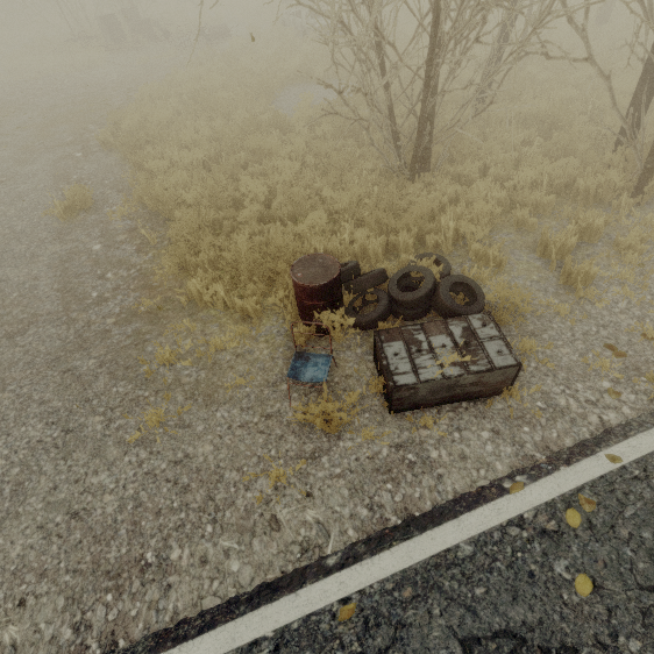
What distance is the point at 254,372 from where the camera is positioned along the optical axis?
446 cm

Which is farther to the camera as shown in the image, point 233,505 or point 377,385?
point 377,385

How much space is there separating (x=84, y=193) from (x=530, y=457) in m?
9.17

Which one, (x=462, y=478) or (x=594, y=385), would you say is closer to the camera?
(x=462, y=478)

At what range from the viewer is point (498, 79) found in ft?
33.9

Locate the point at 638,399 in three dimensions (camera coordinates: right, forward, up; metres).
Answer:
(3.17, 3.70, -0.74)

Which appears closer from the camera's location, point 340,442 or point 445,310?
point 340,442

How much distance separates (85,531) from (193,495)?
990 millimetres

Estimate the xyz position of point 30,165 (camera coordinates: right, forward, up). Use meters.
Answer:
(-7.66, 9.94, 4.15)

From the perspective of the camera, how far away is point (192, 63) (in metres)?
14.6

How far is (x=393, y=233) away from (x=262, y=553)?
15.3 feet

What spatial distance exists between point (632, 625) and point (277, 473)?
282 cm

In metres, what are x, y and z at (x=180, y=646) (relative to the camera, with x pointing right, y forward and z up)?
(-1.06, 2.65, -2.32)

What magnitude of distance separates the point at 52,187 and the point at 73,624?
9297mm

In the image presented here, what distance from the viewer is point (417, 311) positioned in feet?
15.3

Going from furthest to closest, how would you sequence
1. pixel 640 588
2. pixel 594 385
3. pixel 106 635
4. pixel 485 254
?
pixel 485 254 → pixel 594 385 → pixel 106 635 → pixel 640 588

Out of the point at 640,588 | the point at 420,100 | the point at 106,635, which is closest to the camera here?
the point at 640,588

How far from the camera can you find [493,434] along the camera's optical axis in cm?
362

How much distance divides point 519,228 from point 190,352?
533cm

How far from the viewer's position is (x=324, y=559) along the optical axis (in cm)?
300

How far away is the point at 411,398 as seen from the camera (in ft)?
12.2

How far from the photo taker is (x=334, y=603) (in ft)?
8.90

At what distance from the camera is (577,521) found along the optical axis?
2.89m
